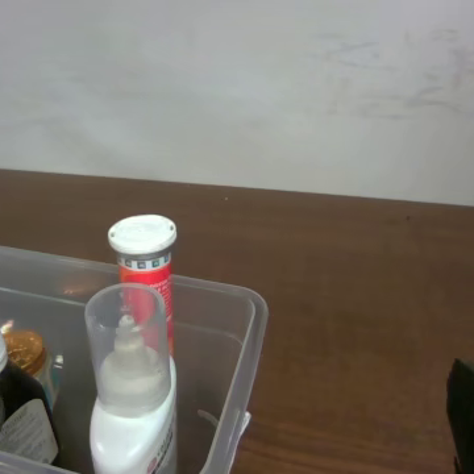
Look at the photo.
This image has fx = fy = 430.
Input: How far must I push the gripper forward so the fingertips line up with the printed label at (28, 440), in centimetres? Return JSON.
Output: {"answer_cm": 8.7}
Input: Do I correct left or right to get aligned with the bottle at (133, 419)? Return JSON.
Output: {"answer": "left"}
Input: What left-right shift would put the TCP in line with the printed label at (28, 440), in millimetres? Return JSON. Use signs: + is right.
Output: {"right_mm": -95}
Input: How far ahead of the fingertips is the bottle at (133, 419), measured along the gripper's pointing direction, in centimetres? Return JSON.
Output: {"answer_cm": 5.1}
